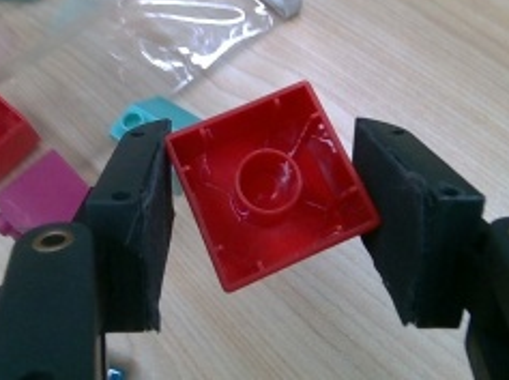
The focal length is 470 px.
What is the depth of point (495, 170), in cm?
20.5
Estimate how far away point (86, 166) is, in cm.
20.8
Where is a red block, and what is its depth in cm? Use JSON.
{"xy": [271, 181], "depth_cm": 9.6}
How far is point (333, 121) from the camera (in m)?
0.218
